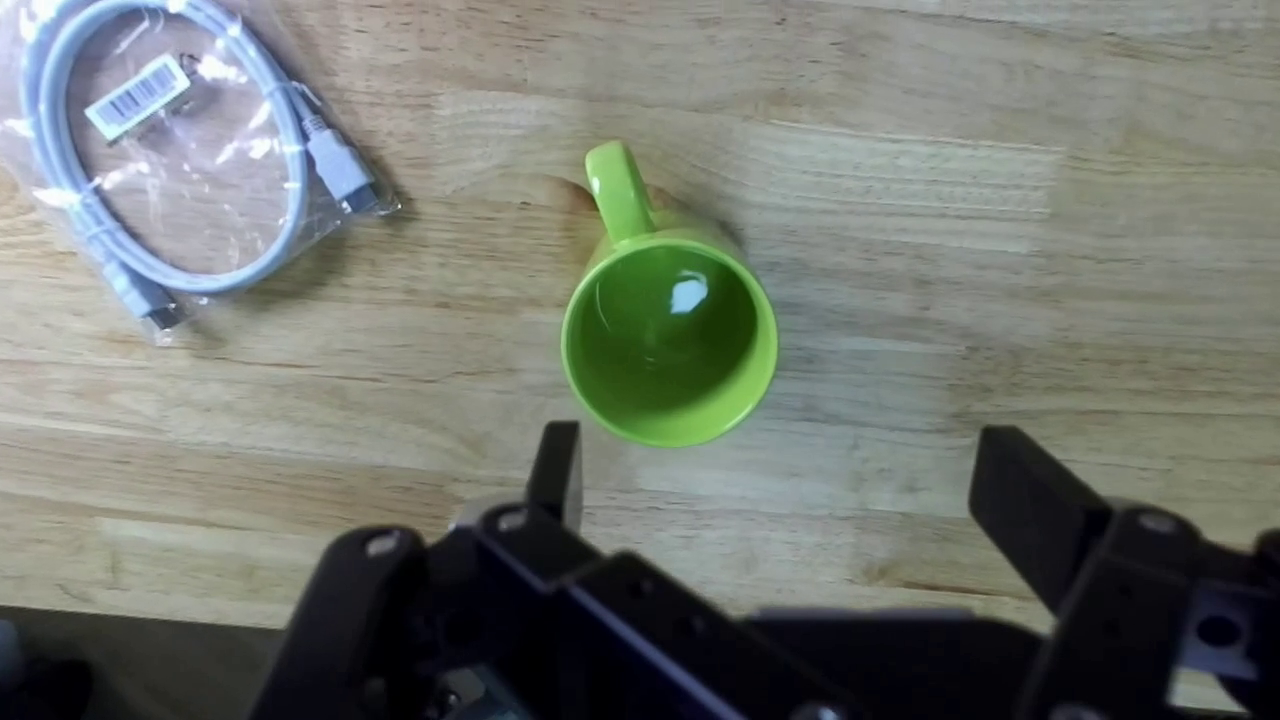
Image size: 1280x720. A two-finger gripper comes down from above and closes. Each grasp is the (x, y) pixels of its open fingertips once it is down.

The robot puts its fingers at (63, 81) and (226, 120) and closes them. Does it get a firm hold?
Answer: No

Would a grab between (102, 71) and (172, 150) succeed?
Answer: Yes

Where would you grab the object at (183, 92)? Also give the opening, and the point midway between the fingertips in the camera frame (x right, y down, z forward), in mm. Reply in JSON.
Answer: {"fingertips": [[114, 64], [179, 141]], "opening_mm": 41, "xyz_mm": [-234, -123, 346]}

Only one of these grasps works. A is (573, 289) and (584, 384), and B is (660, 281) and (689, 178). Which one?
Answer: B

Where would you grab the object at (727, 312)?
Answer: [[561, 267], [777, 268]]

